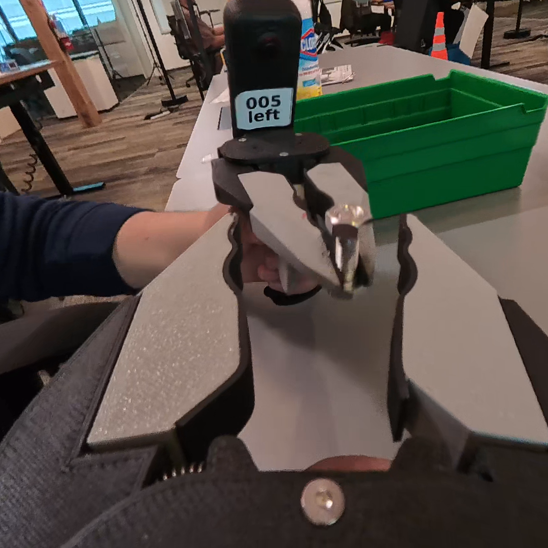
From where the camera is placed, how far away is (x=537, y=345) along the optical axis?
0.07 m

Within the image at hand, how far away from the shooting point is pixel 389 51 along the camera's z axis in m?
1.31

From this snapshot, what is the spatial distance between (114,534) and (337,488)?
0.095ft

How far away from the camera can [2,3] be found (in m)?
5.15

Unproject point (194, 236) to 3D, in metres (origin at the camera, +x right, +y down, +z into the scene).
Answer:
(-0.069, -0.035, 0.341)

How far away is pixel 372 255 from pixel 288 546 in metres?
0.12

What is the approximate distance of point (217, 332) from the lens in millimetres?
84

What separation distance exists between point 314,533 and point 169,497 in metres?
0.02

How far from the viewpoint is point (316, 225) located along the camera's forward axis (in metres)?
0.17

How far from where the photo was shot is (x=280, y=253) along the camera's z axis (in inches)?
6.84

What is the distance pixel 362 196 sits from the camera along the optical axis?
0.613ft

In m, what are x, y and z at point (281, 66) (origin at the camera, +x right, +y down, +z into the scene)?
(0.006, -0.133, 0.226)

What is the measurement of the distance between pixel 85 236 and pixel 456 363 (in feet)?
1.24

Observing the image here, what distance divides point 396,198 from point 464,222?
7.6 cm

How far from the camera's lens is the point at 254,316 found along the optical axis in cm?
33.0

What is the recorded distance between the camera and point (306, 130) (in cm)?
52.6

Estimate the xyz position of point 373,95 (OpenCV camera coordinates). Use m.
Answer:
(0.147, -0.262, 0.503)
